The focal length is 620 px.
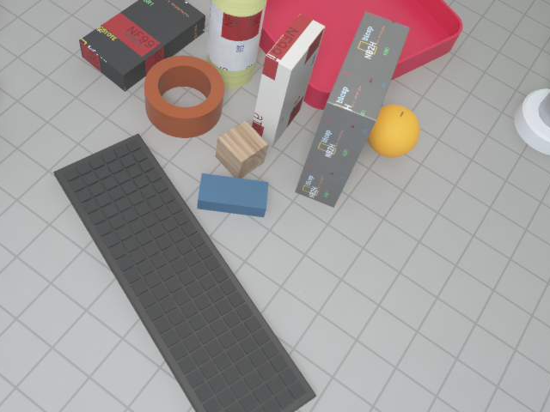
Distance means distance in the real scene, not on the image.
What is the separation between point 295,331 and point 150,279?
194 millimetres

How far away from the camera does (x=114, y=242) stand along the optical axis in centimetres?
79.0

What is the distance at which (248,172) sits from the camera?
887 millimetres

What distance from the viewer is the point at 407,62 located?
991mm

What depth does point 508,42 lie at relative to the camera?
1.092 metres

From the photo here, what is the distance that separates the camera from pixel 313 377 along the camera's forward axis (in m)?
0.764

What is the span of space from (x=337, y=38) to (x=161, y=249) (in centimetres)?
48.2

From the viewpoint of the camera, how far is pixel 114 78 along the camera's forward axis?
0.918 metres

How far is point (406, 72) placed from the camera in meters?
1.023

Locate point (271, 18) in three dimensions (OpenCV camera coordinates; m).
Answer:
(-0.005, -0.313, 1.036)

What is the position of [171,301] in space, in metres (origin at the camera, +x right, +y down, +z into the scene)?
(-0.128, 0.119, 0.764)

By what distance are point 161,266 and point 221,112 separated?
265mm

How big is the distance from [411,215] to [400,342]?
19.1 cm

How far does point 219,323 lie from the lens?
76.1 centimetres

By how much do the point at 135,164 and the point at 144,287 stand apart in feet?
0.600

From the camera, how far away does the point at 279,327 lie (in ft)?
2.583

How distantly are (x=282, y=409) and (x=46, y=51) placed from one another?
2.082 feet

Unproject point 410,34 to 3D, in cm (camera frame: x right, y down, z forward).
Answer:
(22.9, -29.1, 106.3)
